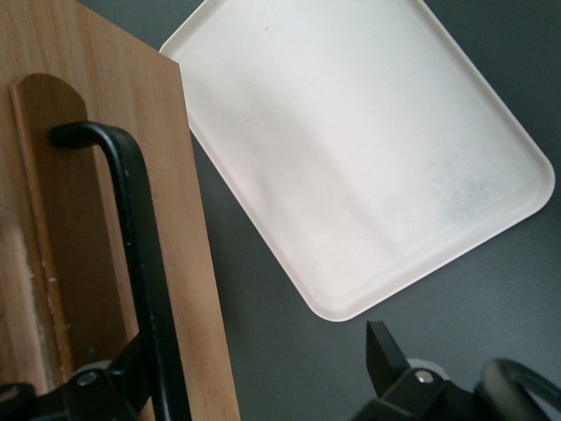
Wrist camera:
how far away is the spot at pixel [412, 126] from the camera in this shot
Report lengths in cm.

Around 33.7 cm

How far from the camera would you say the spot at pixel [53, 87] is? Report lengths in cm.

Around 14.0 cm

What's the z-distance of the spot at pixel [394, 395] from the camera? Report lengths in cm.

Around 8.8 cm

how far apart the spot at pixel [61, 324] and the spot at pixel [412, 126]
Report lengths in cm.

Around 32.5 cm

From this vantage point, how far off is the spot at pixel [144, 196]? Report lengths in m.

Around 0.127 m

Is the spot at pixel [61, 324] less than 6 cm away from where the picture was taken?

No

